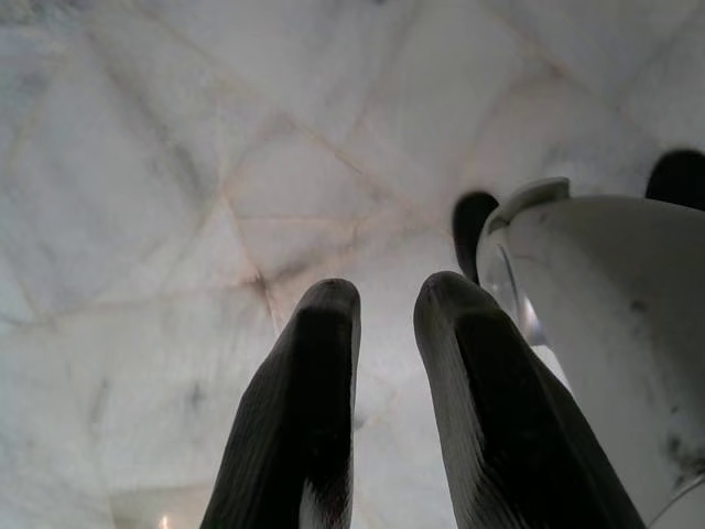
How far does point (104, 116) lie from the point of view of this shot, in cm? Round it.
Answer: It's roughly 64cm from the lens.
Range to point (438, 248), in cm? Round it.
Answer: That's 62cm.
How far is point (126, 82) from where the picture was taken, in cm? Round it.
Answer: Approximately 62cm.
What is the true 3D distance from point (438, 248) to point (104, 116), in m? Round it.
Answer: Roughly 0.51m in a straight line.
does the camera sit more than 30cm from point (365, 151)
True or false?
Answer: True.
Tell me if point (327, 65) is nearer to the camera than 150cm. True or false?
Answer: True.
